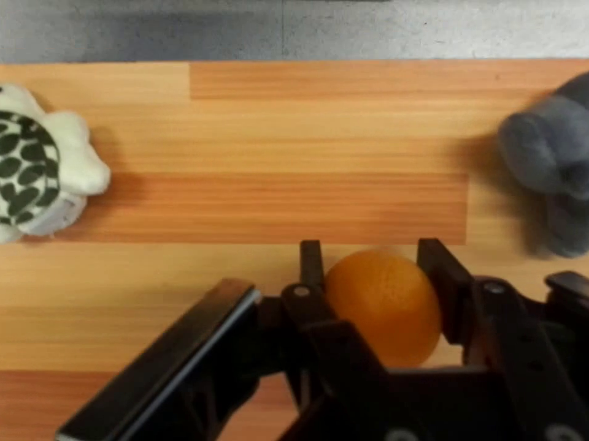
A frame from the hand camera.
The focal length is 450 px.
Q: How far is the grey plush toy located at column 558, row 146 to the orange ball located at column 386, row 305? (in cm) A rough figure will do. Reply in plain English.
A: Roughly 8 centimeters in a straight line.
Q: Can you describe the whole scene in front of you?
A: I see a wood-patterned surface made of light and reddish-brown strips, with a grey area beyond it. A white plush with a dark spotted pattern is at the left edge and a grey plush is at the right edge. My black gripper is at the bottom, with a round orange object between its fingers.
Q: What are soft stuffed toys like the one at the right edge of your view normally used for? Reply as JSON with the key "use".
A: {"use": "playing with or cuddling"}
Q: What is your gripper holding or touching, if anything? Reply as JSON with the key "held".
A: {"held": "a round orange object that looks like a ball"}
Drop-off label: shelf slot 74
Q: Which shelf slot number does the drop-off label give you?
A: The label gives shelf slot 74.
